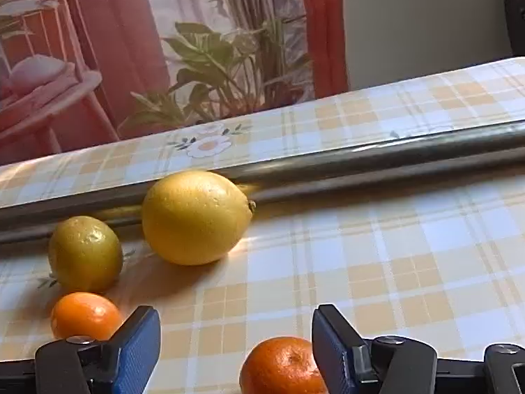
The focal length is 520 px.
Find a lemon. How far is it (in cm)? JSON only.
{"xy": [194, 214], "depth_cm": 28.5}
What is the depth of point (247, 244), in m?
0.318
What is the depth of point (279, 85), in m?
0.958
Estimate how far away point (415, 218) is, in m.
0.301
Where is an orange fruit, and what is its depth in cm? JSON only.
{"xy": [279, 378], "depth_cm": 20.1}
